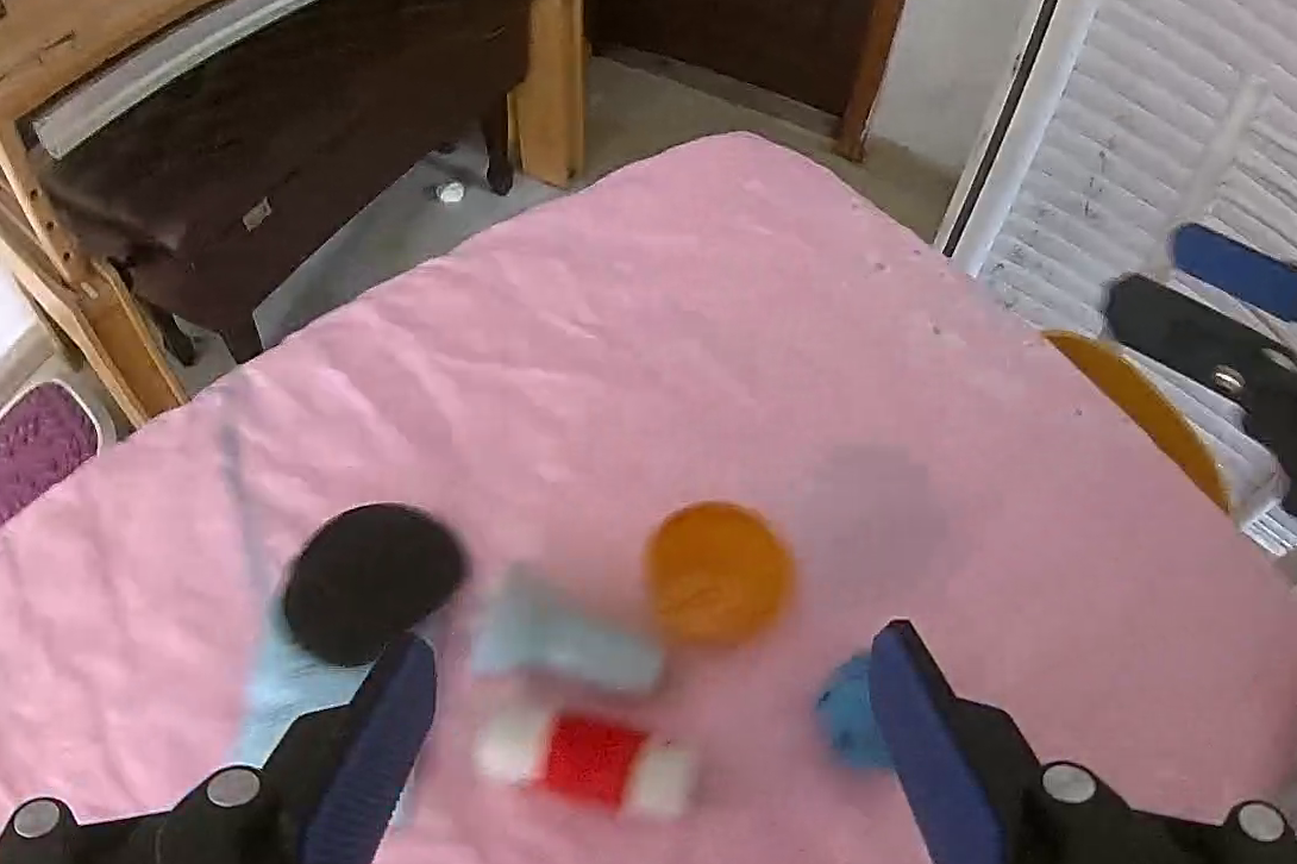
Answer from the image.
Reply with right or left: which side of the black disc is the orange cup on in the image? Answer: right
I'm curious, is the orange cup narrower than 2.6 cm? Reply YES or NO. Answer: NO
